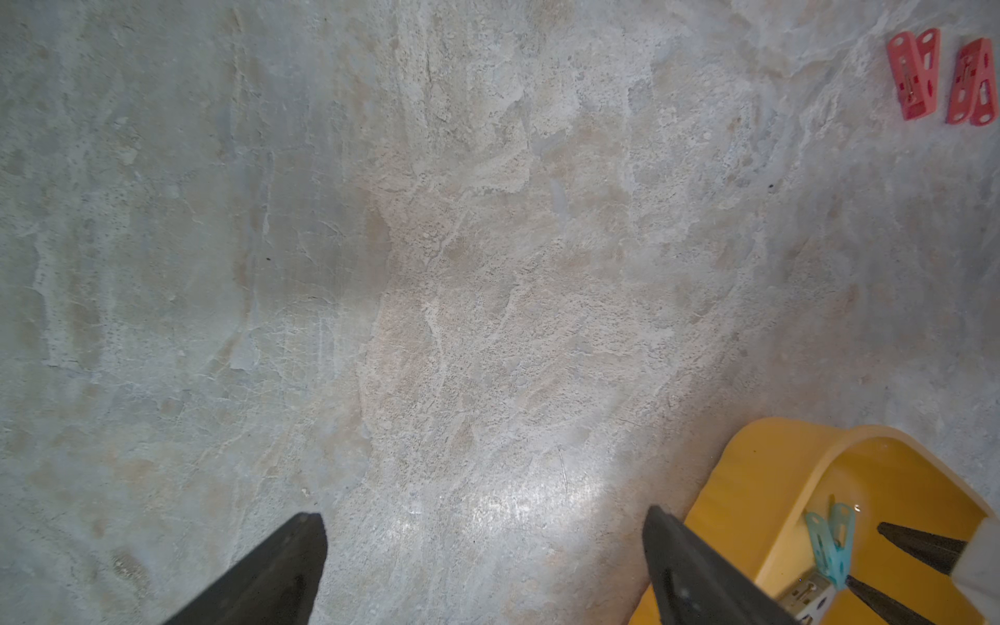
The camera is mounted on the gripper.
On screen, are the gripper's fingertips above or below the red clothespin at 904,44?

below

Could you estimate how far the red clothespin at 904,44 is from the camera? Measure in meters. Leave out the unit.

0.250

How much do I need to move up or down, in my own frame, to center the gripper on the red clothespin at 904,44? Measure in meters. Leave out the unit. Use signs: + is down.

-0.140

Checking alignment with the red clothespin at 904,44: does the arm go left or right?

right

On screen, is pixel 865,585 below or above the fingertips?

below

